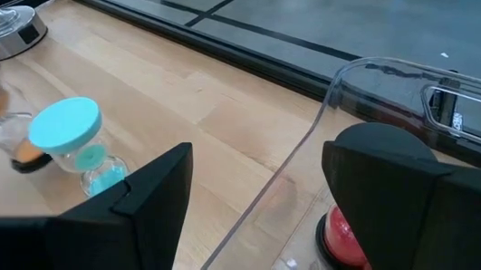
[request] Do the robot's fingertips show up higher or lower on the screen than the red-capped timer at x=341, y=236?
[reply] Higher.
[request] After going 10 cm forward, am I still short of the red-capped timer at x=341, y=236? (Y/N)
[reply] N.
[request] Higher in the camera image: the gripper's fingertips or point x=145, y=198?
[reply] The gripper's fingertips.
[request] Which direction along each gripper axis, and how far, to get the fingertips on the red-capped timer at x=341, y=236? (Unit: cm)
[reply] right 5.5, down 8.0 and forward 4.3
